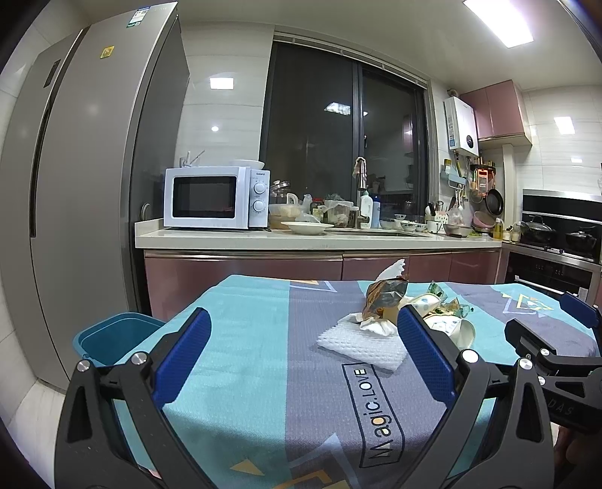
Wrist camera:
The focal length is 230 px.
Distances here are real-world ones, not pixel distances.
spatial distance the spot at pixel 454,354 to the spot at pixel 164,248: 31 in
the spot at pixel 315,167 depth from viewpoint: 59 in
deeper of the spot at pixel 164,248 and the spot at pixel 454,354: the spot at pixel 164,248
